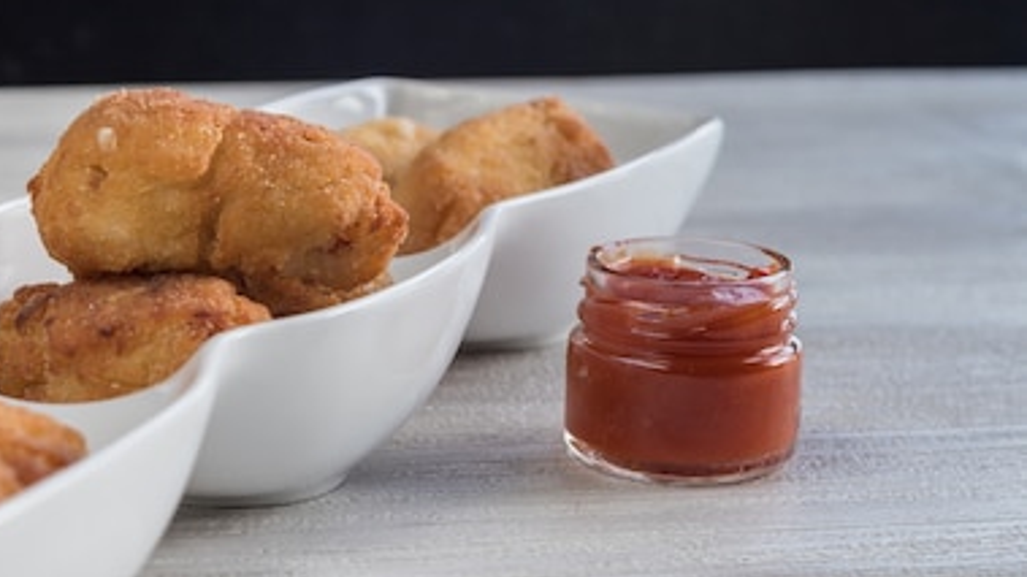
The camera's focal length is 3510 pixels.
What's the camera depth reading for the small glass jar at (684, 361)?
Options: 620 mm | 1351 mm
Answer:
620 mm
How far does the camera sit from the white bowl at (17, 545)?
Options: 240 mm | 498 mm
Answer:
498 mm
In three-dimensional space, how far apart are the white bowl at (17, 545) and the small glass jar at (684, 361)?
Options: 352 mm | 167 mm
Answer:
167 mm
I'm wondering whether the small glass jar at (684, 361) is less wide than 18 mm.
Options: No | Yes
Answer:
No
